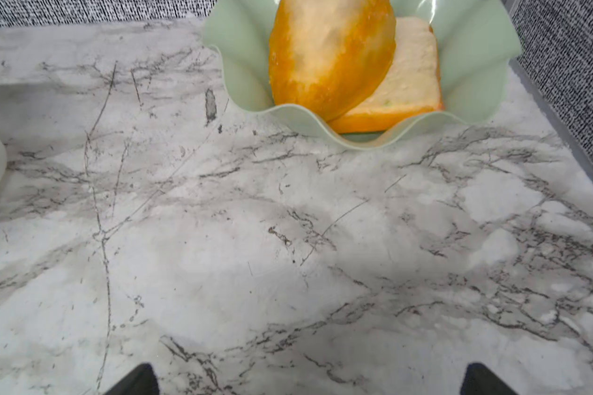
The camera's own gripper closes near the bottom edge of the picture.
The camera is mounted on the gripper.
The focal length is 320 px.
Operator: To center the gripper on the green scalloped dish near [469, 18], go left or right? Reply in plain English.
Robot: Right, I think.
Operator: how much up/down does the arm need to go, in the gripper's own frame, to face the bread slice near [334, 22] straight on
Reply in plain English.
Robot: Around 0.096 m up, I think.
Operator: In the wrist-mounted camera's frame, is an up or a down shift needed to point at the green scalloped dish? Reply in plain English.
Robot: Go up.
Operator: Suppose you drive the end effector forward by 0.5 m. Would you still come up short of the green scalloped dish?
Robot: No
